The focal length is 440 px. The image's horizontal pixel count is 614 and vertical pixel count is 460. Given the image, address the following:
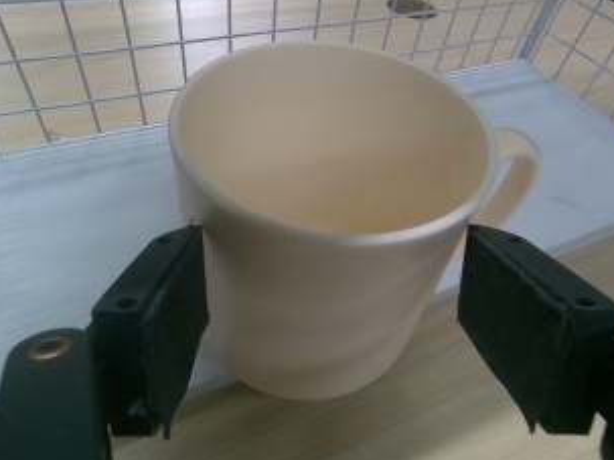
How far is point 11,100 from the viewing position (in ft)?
0.882

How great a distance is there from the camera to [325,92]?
6.52 inches

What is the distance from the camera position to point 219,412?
16.4 cm

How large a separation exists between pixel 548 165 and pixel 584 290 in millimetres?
219

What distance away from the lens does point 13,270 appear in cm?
17.5

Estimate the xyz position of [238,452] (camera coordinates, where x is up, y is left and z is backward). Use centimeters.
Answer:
(-8.0, 2.5, -15.7)

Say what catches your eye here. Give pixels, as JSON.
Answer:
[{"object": "mug", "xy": [333, 189]}]

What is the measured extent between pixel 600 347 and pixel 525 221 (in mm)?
174

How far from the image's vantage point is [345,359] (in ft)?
0.447

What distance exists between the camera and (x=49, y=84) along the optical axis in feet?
0.931

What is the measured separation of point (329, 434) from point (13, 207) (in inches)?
6.69

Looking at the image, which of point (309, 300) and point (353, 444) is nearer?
point (309, 300)

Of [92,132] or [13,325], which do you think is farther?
[92,132]

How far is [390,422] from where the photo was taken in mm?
171

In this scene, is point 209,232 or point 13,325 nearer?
point 209,232

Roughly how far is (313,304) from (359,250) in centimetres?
1.9

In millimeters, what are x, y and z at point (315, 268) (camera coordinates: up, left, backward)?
(-8, -2, -87)

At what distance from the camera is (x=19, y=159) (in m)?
0.215
